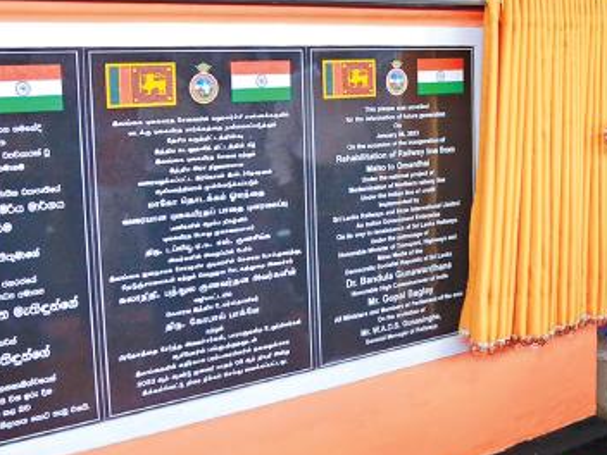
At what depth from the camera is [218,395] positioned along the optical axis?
2941 mm

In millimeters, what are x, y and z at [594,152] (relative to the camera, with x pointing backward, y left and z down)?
(-3427, -1030, -268)

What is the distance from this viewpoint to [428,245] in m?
3.27

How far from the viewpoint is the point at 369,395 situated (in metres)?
3.24

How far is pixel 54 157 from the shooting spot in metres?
2.61

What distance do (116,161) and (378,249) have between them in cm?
90

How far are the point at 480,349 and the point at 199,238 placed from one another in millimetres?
1059

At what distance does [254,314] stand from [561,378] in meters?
1.42

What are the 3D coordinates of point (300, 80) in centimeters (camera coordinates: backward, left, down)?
(-294, 1, -43)

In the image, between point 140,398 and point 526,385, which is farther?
point 526,385

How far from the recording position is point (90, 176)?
266 centimetres

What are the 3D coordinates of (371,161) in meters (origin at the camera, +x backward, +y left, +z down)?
(-3.11, -0.21, -0.21)

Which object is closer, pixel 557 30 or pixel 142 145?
pixel 142 145

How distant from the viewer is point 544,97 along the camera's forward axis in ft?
10.6

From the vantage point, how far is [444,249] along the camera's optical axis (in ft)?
10.8

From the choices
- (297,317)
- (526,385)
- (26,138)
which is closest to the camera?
(26,138)

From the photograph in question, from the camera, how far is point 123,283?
9.00ft

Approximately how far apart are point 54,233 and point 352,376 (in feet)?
3.46

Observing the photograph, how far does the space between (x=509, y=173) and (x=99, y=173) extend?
1304 millimetres

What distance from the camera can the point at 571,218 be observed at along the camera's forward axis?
3385 mm

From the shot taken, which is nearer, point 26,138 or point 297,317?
point 26,138

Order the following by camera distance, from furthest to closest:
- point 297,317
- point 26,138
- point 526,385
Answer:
1. point 526,385
2. point 297,317
3. point 26,138

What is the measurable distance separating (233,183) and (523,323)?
1.17 m
